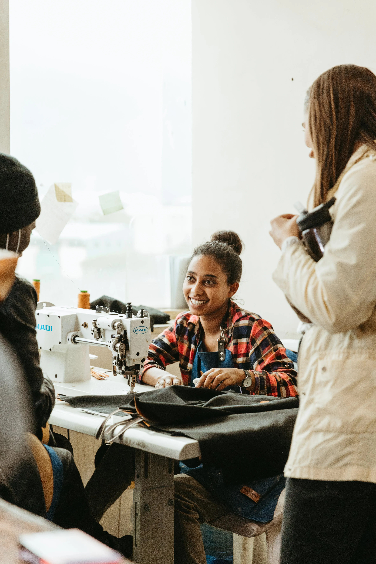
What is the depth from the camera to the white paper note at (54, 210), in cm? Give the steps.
Edge pixels: (70, 183), (40, 235)
Physical span across the view ≈ 27.2 cm
Span in pixels = √((70 - 40)² + (235 - 183)²) = 60 px
Focal length ≈ 1250 px
Distance from the camera = focal length × physical span / span in pixels = 1250 × 27.2 / 60 = 566.7 cm
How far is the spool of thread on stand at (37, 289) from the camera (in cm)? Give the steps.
Edge pixels: (37, 279), (37, 301)
Physical span across the view ≈ 9.4 cm
Span in pixels = 301 - 279 = 22 px
Distance from the camera = focal length × physical span / span in pixels = 1250 × 9.4 / 22 = 534.1 cm
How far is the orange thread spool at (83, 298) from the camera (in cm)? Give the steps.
Edge pixels: (84, 290), (84, 308)
Physical span across the view ≈ 7.8 cm
Span in pixels = 308 - 290 = 18 px
Distance from the camera = focal length × physical span / span in pixels = 1250 × 7.8 / 18 = 541.7 cm
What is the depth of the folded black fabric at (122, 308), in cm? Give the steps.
Edge pixels: (97, 299), (165, 324)
Physical span across the view ≈ 33.0 cm
Span in pixels = √((165 - 97)² + (324 - 299)²) = 72 px
Distance from the camera = focal length × physical span / span in pixels = 1250 × 33.0 / 72 = 572.9 cm
